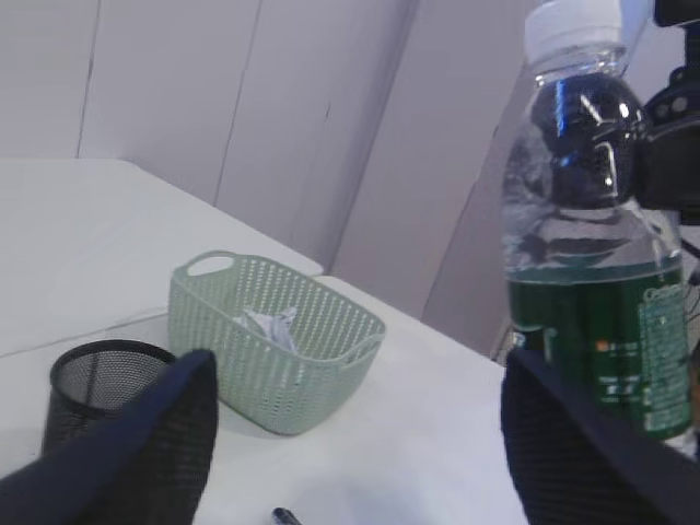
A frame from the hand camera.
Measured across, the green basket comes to 0.207 m.
